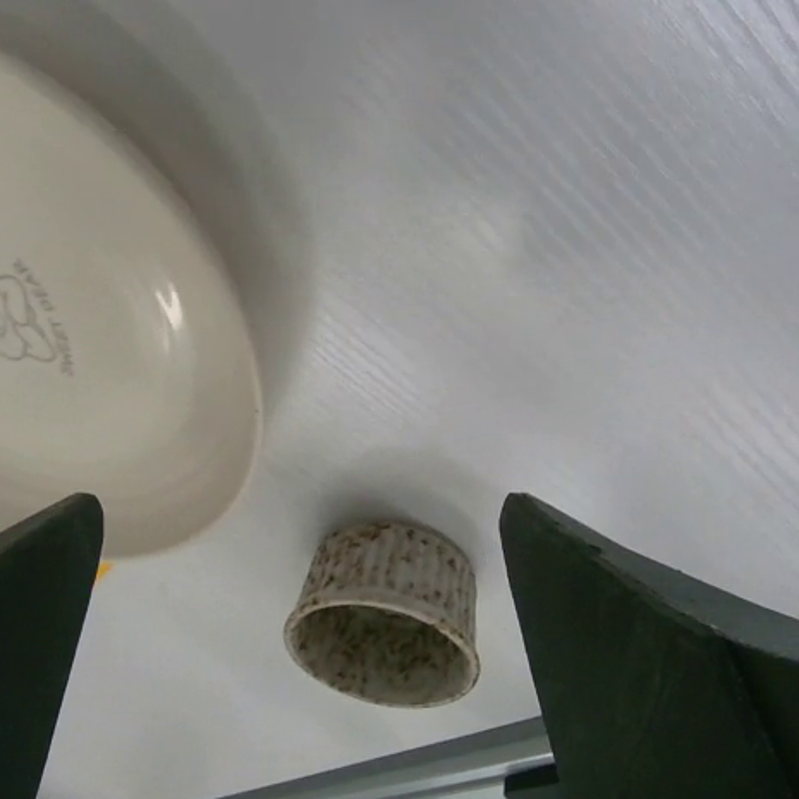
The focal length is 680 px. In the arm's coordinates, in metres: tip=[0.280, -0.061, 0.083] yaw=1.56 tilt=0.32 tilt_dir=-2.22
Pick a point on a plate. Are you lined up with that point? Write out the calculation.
Plate: at (4, 320)
Spot straight below the gripper: (363, 337)
Gap right in the image ≈ -0.124 m
Gap up in the image ≈ -0.013 m, ignoring height (the point only appears above the landing spot because of the viewpoint)
Image right, in the arm's axes = (cos(yaw), sin(yaw)) = (cos(1.56), sin(1.56)) = (0.011, 1.000)
Image up, in the arm's axes = (-sin(yaw), cos(yaw)) = (-1.000, 0.011)
Move = gap right * image right + gap up * image up = -0.124 * (0.011, 1.000) + (-0.013) * (-1.000, 0.011) = (0.012, -0.124) m
Goal = tip + move = (0.280, -0.061) + (0.012, -0.124) = (0.292, -0.185) m
Distance to move = sqrt(0.012^2 + (-0.124)^2) = 0.125 m
Lined up (within 0.02 m)? 0.125 >= 0.02, so no
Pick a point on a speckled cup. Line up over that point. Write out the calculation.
Speckled cup: at (409, 650)
Spot straight below the gripper: (363, 337)
Gap right in the image ≈ 0.031 m
Gap up in the image ≈ -0.141 m
Image right, in the arm's axes = (cos(yaw), sin(yaw)) = (cos(1.56), sin(1.56)) = (0.011, 1.000)
Image up, in the arm's axes = (-sin(yaw), cos(yaw)) = (-1.000, 0.011)
Move = gap right * image right + gap up * image up = 0.031 * (0.011, 1.000) + (-0.141) * (-1.000, 0.011) = (0.141, 0.029) m
Goal = tip + move = (0.280, -0.061) + (0.141, 0.029) = (0.421, -0.032) m
Distance to move = sqrt(0.141^2 + 0.029^2) = 0.144 m
Lined up before moving (within 0.02 m)? 0.144 >= 0.02, so no
